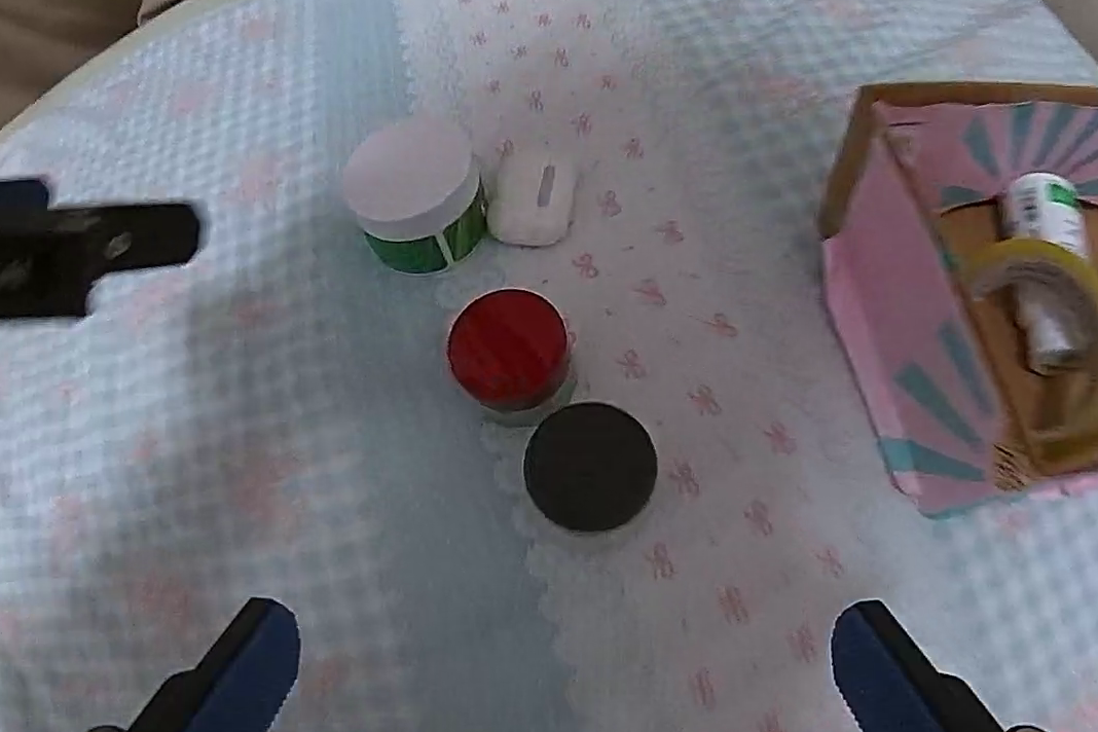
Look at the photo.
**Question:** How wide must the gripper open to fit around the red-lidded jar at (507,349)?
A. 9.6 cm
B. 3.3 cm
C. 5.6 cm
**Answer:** C.

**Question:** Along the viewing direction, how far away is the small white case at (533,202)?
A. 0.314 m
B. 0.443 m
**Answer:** A.

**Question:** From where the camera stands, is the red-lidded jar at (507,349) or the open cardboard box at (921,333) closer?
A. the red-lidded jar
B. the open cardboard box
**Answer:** B.

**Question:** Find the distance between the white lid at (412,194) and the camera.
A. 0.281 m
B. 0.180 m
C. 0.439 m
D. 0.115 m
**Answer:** A.

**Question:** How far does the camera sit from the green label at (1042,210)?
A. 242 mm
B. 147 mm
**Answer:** A.

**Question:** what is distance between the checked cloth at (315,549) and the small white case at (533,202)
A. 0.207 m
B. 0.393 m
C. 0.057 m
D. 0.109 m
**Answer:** A.

